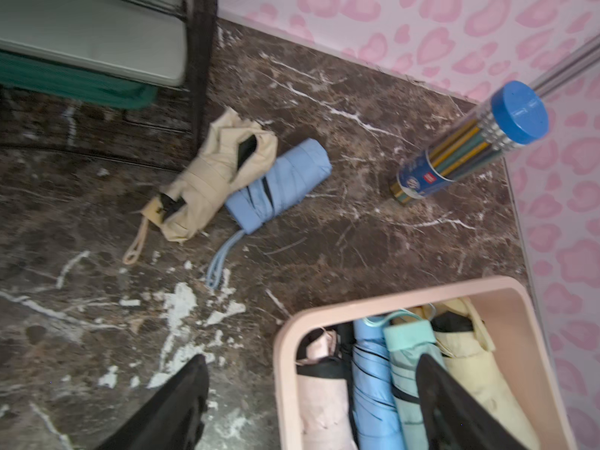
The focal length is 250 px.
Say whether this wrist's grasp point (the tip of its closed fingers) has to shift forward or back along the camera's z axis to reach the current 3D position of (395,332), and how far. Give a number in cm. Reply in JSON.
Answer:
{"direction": "forward", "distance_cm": 18.4}

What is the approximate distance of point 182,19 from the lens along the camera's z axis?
22.2 centimetres

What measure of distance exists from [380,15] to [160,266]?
534mm

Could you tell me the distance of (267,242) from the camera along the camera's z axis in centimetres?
35.4

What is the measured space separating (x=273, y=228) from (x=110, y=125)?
241mm

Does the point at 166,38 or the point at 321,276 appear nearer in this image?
the point at 166,38

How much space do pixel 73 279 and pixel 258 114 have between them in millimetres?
306

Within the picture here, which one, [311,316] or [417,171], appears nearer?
[311,316]

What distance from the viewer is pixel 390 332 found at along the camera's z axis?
281 millimetres

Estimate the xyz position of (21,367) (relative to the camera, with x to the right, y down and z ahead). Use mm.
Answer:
(-266, 128, 255)

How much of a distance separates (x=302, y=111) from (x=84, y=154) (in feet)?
0.988

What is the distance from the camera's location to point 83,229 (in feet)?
0.977

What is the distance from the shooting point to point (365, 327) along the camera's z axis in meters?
0.294

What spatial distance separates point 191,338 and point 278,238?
15.3cm

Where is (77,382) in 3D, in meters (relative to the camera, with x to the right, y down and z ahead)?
(-0.221, 0.147, 0.263)

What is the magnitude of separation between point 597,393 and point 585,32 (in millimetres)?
652

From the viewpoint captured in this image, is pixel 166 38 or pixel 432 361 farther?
pixel 166 38

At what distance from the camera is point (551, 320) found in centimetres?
52.8

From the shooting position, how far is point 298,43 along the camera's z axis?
0.467 metres

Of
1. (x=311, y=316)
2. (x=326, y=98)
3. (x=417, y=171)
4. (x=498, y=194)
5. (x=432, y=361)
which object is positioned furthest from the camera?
(x=498, y=194)

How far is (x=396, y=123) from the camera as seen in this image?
490mm

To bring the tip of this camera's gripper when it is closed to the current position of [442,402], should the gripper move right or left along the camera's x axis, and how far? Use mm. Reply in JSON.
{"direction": "right", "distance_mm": 39}

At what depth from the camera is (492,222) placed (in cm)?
49.9

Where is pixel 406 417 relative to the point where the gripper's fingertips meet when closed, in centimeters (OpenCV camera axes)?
(10.2, 13.0, 15.2)

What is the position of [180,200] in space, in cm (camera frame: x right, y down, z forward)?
(-12.8, -2.5, 28.0)

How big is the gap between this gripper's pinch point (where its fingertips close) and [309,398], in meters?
0.197

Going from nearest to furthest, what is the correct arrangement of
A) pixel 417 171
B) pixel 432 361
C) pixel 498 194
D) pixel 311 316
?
1. pixel 432 361
2. pixel 311 316
3. pixel 417 171
4. pixel 498 194
